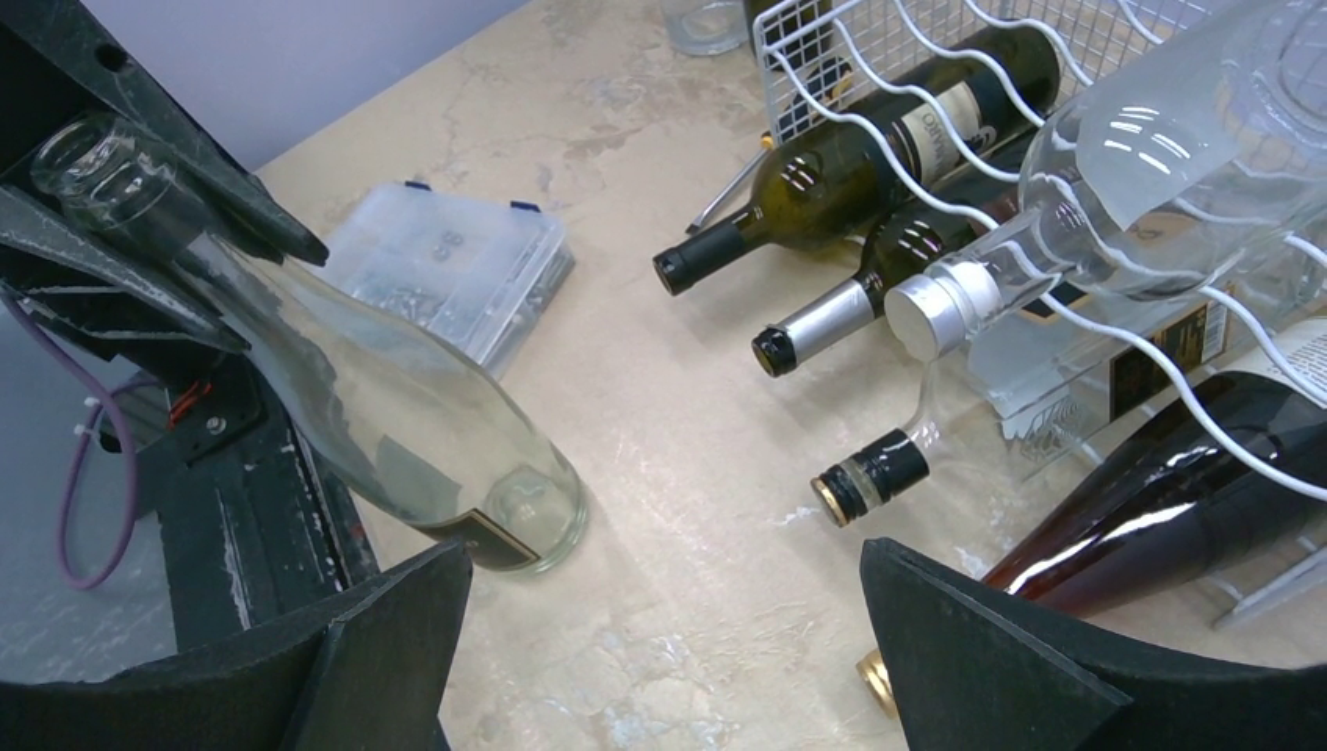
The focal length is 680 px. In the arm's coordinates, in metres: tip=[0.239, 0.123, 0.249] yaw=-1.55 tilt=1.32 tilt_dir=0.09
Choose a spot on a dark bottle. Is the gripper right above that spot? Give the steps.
Dark bottle: at (924, 233)
Going straight down, the gripper lands at: (779, 705)
Gap right in the picture ~ 0.112 m
Gap up in the picture ~ 0.234 m
Picture right, in the arm's axes = (cos(yaw), sin(yaw)) = (cos(-1.55), sin(-1.55)) = (0.021, -1.000)
Picture up, in the arm's axes = (-sin(yaw), cos(yaw)) = (1.000, 0.021)
Move = gap right * picture right + gap up * picture up = 0.112 * (0.021, -1.000) + 0.234 * (1.000, 0.021) = (0.236, -0.107) m
Goal = tip + move = (0.239, 0.123) + (0.236, -0.107) = (0.475, 0.016) m
Distance to move = sqrt(0.236**2 + (-0.107)**2) = 0.259 m
Lined up (within 0.02 m)? 0.259 >= 0.02, so no
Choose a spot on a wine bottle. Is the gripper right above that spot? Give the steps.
Wine bottle: at (827, 183)
Going straight down, the gripper lands at: (779, 705)
Gap right in the picture ~ 0.064 m
Gap up in the picture ~ 0.289 m
Picture right, in the arm's axes = (cos(yaw), sin(yaw)) = (cos(-1.55), sin(-1.55)) = (0.021, -1.000)
Picture up, in the arm's axes = (-sin(yaw), cos(yaw)) = (1.000, 0.021)
Move = gap right * picture right + gap up * picture up = 0.064 * (0.021, -1.000) + 0.289 * (1.000, 0.021) = (0.290, -0.058) m
Goal = tip + move = (0.239, 0.123) + (0.290, -0.058) = (0.529, 0.065) m
Distance to move = sqrt(0.290**2 + (-0.058)**2) = 0.296 m
Lined up (within 0.02 m)? 0.296 >= 0.02, so no
